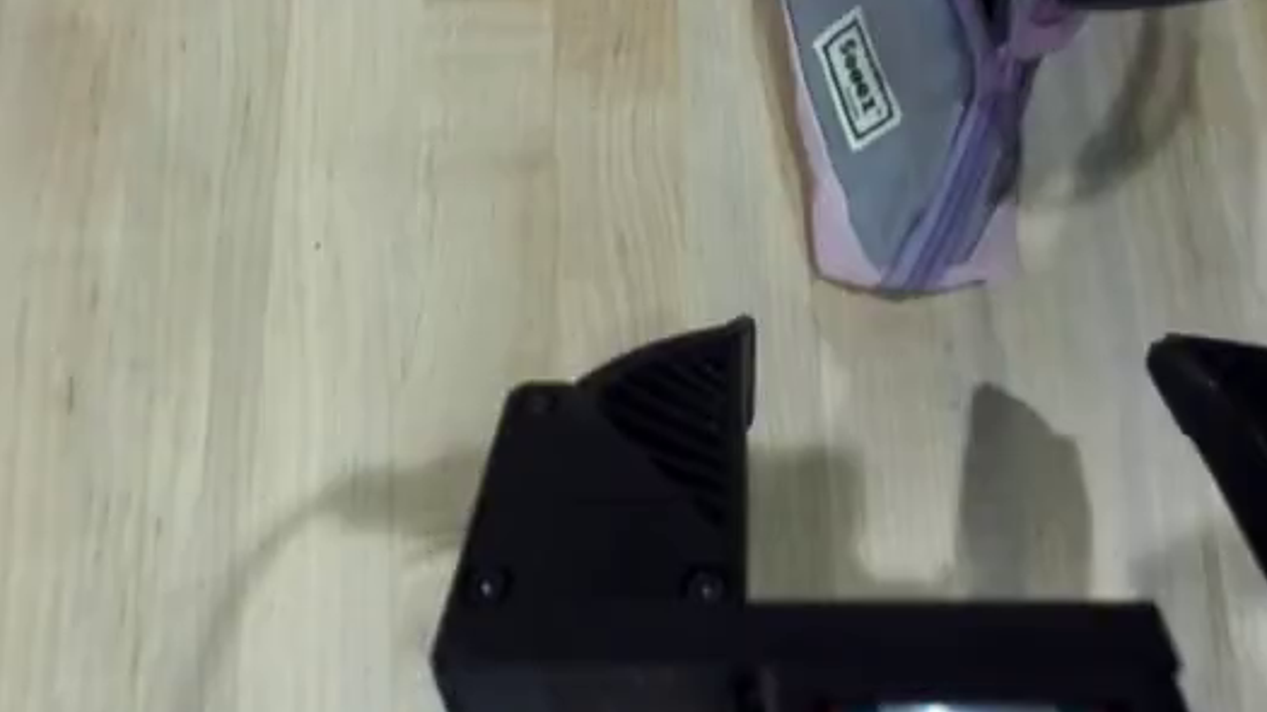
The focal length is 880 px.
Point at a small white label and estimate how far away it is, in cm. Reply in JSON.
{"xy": [848, 56], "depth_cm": 27.9}
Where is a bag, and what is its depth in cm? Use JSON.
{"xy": [927, 22], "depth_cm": 25.1}
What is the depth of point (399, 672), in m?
0.27
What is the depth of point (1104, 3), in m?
0.18
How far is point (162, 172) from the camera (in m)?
0.29
